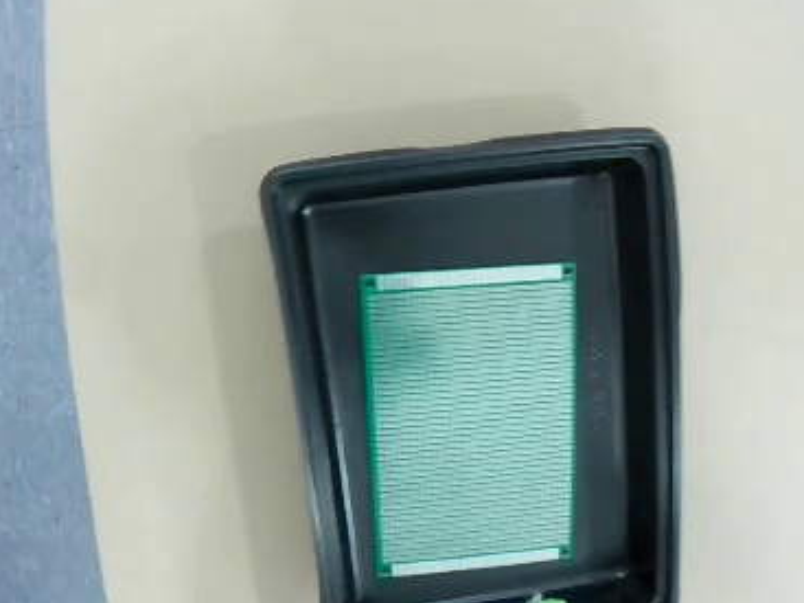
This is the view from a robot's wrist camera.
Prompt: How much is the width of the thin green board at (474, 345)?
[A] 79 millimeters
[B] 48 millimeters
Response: [A] 79 millimeters

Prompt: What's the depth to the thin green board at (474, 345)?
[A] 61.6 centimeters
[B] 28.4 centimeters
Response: [B] 28.4 centimeters

